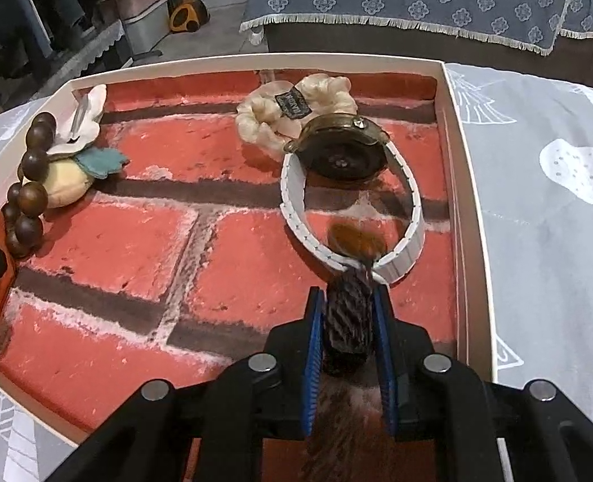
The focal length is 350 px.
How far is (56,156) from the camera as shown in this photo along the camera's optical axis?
167 mm

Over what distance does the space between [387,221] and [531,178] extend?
92mm

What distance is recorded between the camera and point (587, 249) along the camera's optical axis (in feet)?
0.420

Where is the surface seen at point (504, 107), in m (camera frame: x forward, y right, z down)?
(0.203, 0.147, -0.094)

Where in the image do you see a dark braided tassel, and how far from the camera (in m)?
[347,333], 0.105 m

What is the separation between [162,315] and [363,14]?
1309mm

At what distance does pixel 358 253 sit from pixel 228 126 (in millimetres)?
141

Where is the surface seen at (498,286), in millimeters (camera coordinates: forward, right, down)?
(130, 85, 21)

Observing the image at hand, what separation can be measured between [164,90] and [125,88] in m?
0.042

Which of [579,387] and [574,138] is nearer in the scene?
[579,387]

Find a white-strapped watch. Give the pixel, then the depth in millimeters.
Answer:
(344, 158), 153 millimeters

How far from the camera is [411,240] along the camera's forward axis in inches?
4.71

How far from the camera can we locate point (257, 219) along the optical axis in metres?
0.169

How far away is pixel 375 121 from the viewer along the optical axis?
205mm

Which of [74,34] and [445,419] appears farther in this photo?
[74,34]

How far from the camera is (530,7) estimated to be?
90.5 centimetres

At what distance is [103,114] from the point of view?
0.262m

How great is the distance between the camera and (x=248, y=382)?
0.071 metres

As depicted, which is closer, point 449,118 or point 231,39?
point 449,118

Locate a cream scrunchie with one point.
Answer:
(260, 119)
